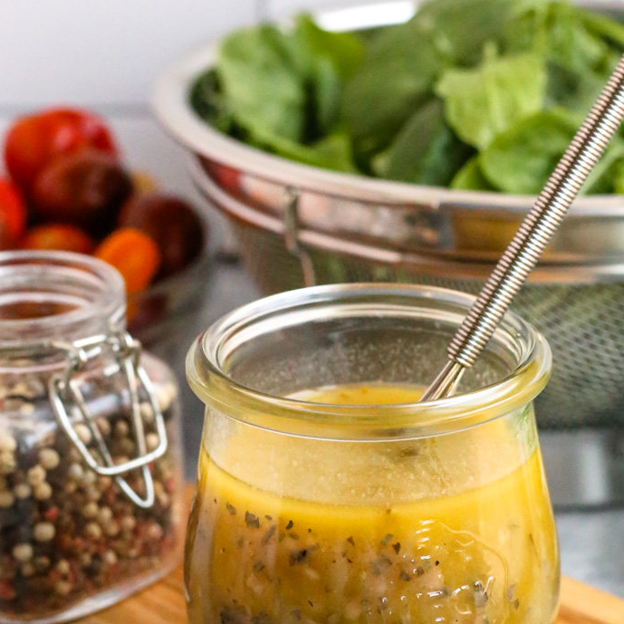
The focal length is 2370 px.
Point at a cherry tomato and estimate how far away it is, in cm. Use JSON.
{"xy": [52, 140], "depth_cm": 68.5}
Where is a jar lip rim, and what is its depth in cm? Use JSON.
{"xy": [363, 413], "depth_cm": 42.6}
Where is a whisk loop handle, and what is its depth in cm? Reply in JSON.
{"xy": [578, 163], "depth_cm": 43.1}
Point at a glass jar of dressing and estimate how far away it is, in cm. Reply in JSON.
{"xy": [368, 532], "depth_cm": 43.3}
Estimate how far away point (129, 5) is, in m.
0.74
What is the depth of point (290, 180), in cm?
54.7
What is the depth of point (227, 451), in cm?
44.8
